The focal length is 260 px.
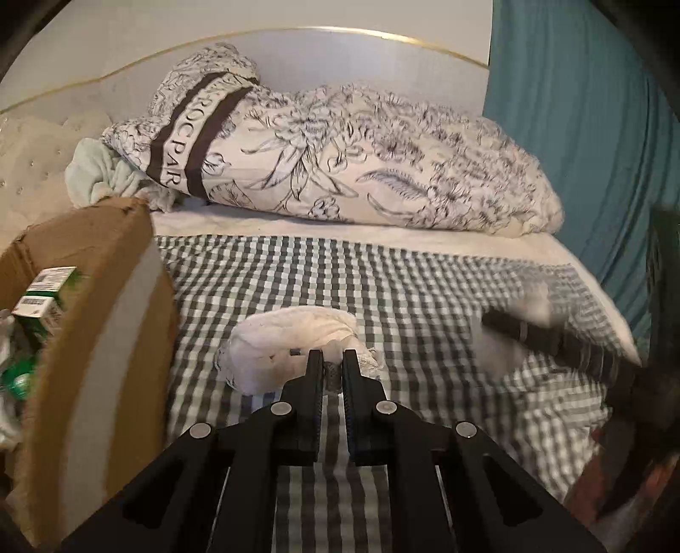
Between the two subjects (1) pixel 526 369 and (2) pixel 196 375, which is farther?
(1) pixel 526 369

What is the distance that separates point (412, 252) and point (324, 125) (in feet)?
0.905

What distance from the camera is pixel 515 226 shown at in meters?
0.485

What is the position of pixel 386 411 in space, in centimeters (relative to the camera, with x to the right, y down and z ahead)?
(1.7, 3.5, 7.0)

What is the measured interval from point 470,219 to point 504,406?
38.1 cm

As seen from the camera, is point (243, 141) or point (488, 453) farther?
point (243, 141)

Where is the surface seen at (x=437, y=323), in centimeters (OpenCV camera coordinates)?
(12.8, 3.9, 29.4)

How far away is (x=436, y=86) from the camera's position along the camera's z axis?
32.11 inches

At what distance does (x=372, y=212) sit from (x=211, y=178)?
28.5 cm

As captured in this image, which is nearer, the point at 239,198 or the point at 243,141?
the point at 243,141

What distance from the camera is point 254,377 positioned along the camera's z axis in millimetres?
126

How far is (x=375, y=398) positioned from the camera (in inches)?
3.18

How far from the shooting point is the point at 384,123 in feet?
1.494

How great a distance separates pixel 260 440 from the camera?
6.0 cm

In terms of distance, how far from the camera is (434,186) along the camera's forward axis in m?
0.432

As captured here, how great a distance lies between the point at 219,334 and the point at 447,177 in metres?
0.476

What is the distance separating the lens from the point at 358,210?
1.428 feet
